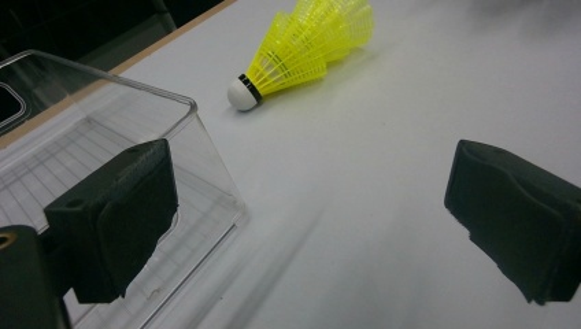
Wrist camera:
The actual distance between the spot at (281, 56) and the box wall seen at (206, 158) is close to 5.5 in.
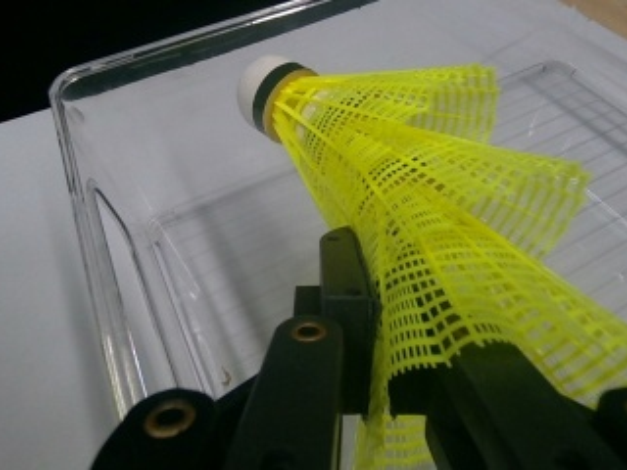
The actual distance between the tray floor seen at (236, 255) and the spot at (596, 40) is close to 10.4 in.
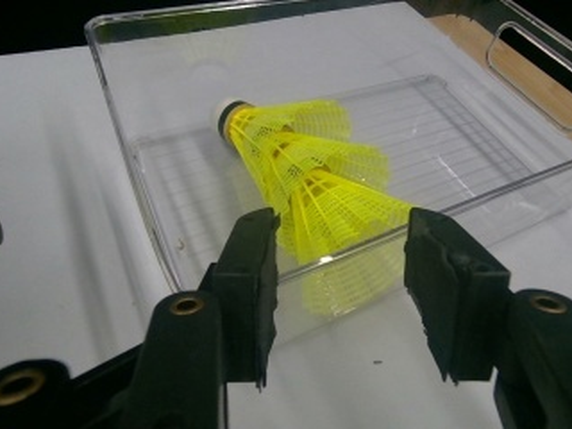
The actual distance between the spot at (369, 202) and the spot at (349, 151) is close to 1.1 in.
